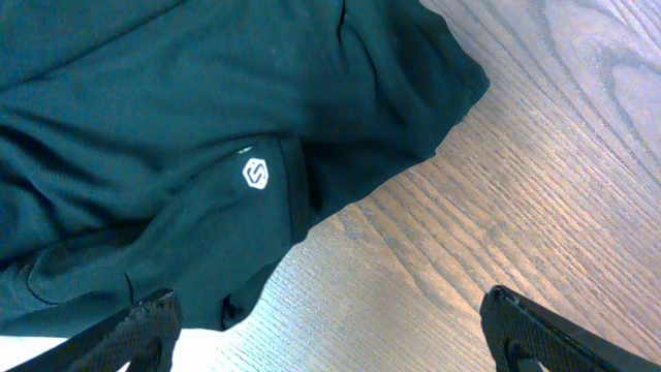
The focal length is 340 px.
| depth at the point at <486, 106> | 27 cm |
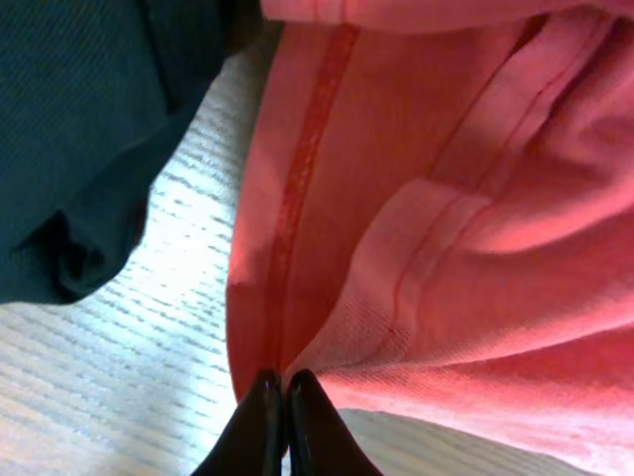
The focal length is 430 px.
| depth at the point at <569, 20> | 10 cm |
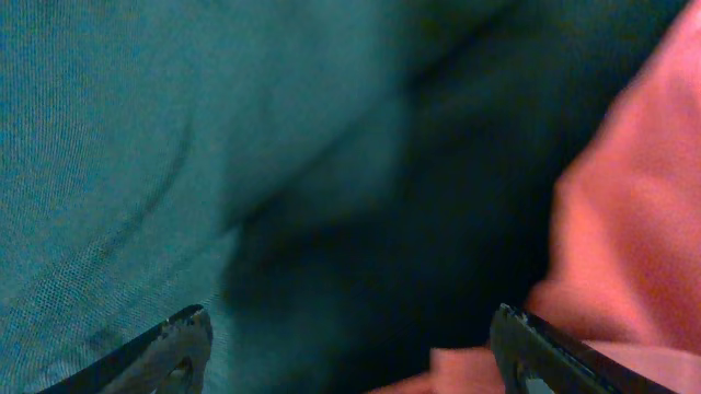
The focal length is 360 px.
| depth at the point at <192, 278> | 12 cm |
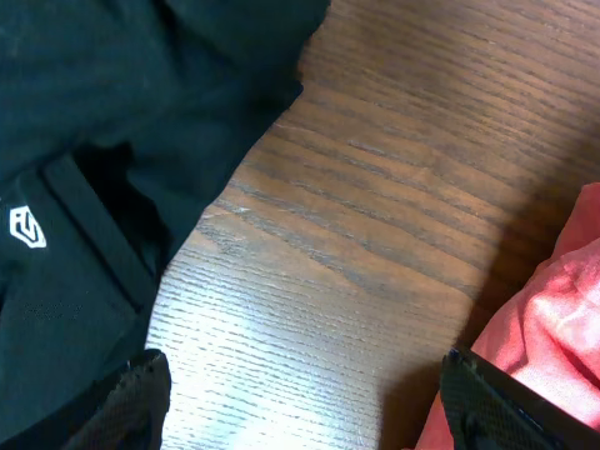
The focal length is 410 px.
| depth at the point at <469, 18> | 20 cm |
